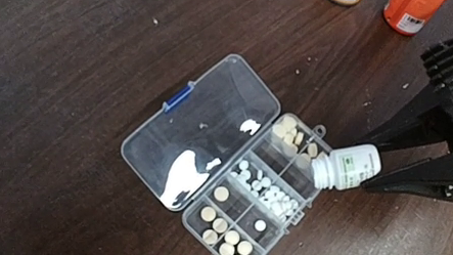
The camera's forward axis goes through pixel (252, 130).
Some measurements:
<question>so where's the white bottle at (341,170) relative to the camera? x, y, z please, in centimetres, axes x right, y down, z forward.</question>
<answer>6.0, 2.7, 23.0</answer>
